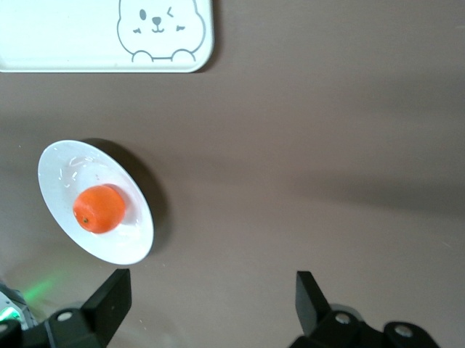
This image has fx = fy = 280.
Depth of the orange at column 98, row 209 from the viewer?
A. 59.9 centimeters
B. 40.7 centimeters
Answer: B.
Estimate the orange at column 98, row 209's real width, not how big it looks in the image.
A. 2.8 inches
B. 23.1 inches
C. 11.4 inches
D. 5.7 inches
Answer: A.
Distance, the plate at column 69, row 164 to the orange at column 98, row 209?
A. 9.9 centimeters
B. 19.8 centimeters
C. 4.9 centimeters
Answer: A.
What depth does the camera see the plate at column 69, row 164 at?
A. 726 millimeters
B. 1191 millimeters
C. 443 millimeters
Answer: C.
